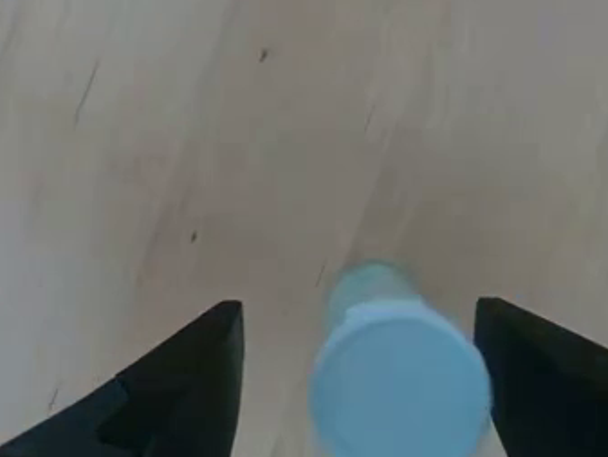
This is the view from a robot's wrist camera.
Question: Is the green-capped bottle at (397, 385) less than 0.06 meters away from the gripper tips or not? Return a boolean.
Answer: True

